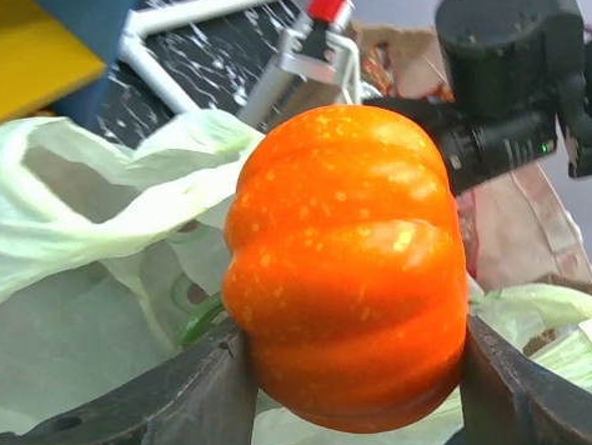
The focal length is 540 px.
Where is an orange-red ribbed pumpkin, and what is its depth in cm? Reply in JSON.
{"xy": [349, 253], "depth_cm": 10.9}
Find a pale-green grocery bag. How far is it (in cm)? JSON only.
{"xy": [11, 265], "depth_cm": 18.1}
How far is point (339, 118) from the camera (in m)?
0.125
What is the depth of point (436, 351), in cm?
11.9
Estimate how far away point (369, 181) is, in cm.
11.4
